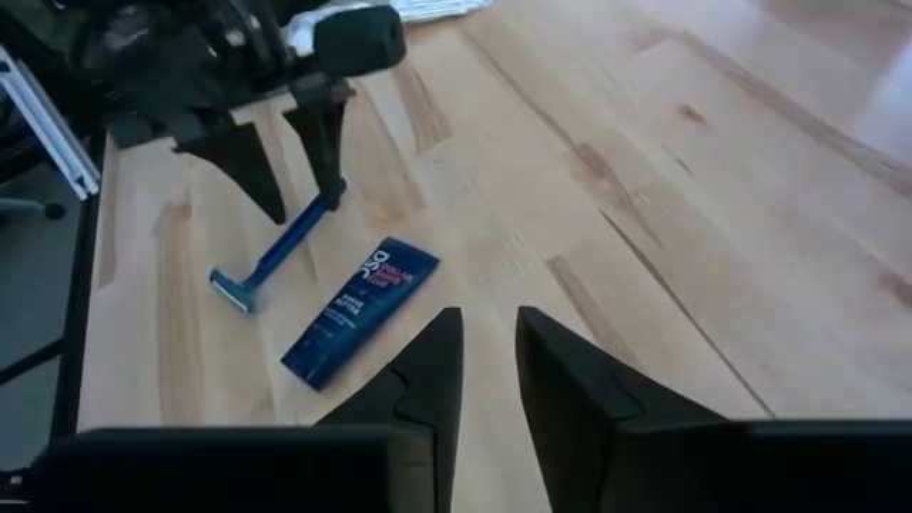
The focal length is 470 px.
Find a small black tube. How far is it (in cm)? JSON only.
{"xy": [359, 314], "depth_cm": 26.0}
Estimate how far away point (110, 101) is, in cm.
50.1
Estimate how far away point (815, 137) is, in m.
0.25
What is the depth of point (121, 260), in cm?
37.8
